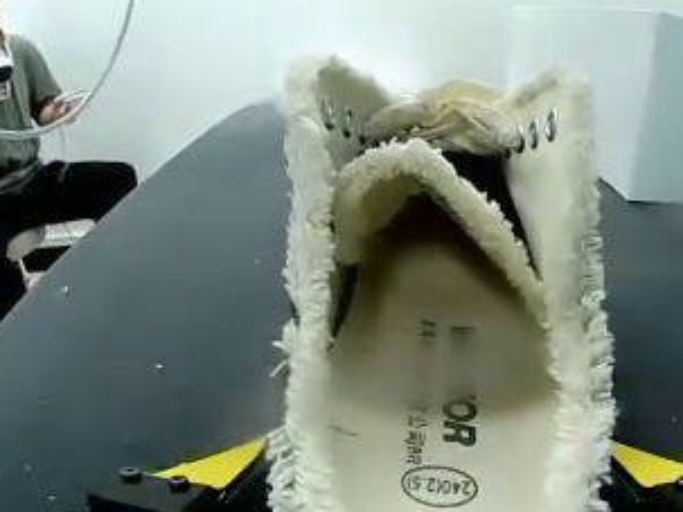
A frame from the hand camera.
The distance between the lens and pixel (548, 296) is 10.1 centimeters.
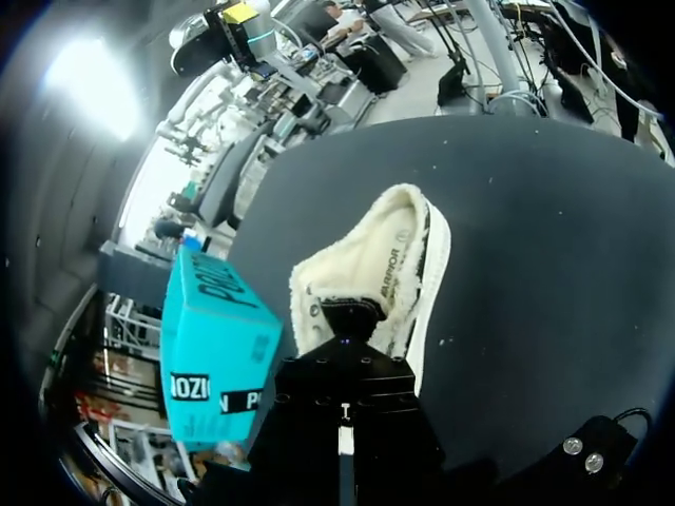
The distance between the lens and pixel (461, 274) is 18.3 centimeters.
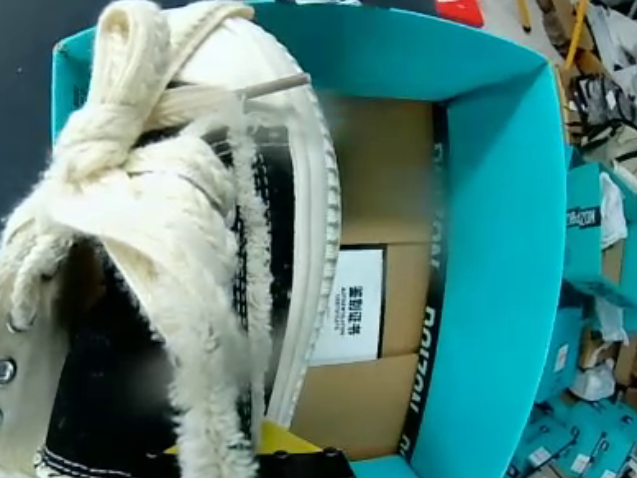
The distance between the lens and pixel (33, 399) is 6.8 centimeters.
